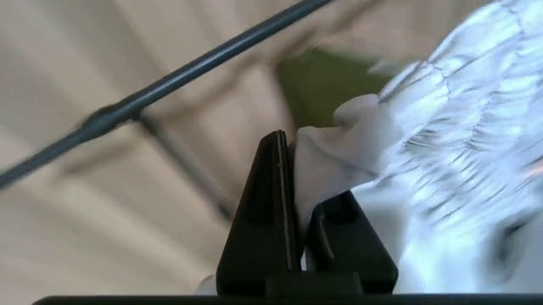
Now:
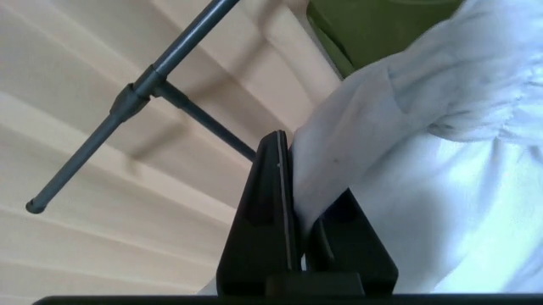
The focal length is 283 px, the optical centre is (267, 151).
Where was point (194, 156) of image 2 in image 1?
[135, 178]
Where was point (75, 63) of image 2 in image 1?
[25, 60]
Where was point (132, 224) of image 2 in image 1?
[41, 243]
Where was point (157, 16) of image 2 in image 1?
[134, 38]
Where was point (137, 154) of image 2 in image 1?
[73, 168]
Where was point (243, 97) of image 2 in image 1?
[199, 129]
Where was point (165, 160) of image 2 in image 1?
[103, 178]
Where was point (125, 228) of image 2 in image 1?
[29, 248]
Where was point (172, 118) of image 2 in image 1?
[121, 136]
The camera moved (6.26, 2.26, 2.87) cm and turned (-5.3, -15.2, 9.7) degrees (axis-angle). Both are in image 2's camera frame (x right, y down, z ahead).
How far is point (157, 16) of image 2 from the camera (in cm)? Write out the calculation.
Same point in image 1: (134, 38)
Lens distortion: small
With the camera's turn undone = (134, 38) rotated by (5.3, 15.2, -9.7) degrees = (196, 35)
Disparity in x = 196 - 157 = 39 px
Pixels from centre = 196 - 267 = -71 px
Depth = (focal length * move right - pixels from centre * move ahead) / disparity = (283 * 6.26 - (-71) * 2.87) / 39 = (1771.58 - (-203.77)) / 39 = 1975.35 / 39 = 50.6 cm
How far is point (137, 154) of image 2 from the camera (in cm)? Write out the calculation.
Same point in image 1: (73, 168)
Lens distortion: small
With the camera's turn undone = (73, 168) rotated by (5.3, 15.2, -9.7) degrees = (171, 164)
Disparity in x = 171 - 137 = 34 px
Pixels from centre = 171 - 267 = -96 px
Depth = (focal length * move right - pixels from centre * move ahead) / disparity = (283 * 6.26 - (-96) * 2.87) / 34 = (1771.58 - (-275.52)) / 34 = 2047.1 / 34 = 60.2 cm
